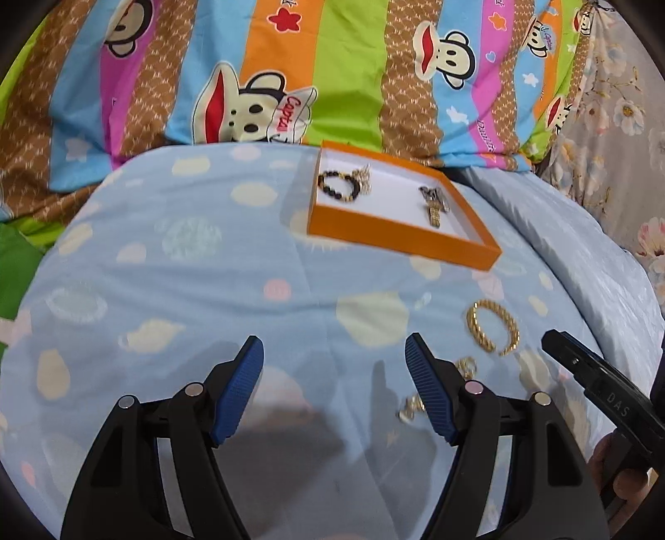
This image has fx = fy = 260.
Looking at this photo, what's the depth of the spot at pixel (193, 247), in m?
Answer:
0.181m
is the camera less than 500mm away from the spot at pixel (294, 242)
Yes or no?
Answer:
yes
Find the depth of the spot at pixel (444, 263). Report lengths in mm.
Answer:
240mm
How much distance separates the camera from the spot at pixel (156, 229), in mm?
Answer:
184mm
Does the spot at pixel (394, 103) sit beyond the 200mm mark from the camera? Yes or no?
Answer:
yes
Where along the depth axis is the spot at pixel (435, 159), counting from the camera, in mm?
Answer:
467mm
